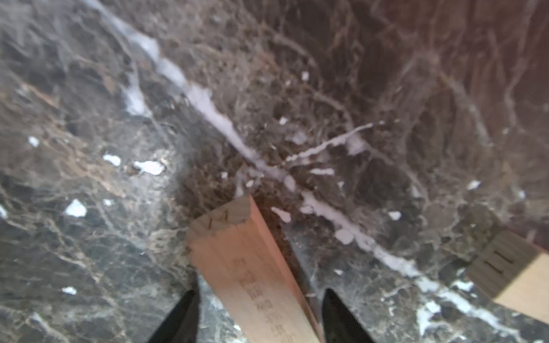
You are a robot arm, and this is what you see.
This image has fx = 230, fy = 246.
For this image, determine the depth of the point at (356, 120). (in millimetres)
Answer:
Approximately 79 millimetres
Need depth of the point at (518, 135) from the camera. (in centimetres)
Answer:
Approximately 9.0 centimetres
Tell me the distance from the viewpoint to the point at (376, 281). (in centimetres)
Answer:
Approximately 10.6 centimetres
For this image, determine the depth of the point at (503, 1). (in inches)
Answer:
Approximately 2.9 inches
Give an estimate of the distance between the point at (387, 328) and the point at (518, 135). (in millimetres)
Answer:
Approximately 95 millimetres
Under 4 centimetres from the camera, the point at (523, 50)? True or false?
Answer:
False
